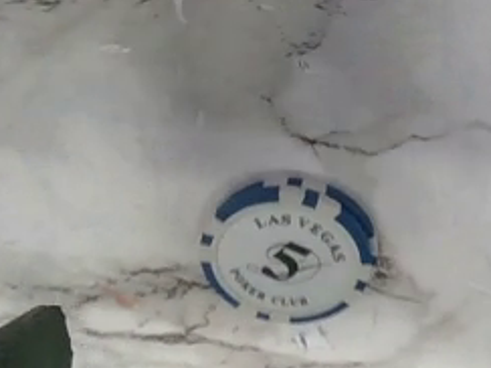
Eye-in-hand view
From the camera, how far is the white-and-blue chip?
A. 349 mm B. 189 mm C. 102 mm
B. 189 mm
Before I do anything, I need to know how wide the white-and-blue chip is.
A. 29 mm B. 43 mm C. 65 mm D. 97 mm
B. 43 mm
